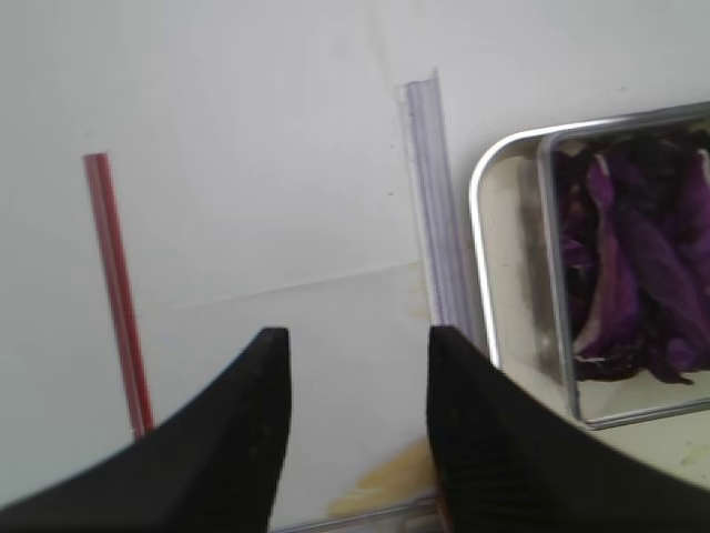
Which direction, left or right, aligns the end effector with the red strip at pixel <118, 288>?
Left.
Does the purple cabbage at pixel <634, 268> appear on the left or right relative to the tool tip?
Right.
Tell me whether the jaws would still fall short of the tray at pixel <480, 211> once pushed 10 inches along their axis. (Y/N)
N.
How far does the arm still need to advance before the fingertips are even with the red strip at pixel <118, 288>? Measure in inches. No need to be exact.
About 6 inches.
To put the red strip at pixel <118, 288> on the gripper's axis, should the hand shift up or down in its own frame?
Down.
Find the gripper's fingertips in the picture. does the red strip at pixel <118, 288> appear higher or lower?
Higher.
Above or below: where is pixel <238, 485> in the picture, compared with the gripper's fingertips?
Below.
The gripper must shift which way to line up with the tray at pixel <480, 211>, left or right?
Right.
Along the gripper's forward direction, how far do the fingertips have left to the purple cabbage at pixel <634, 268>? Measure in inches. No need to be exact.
About 5 inches.
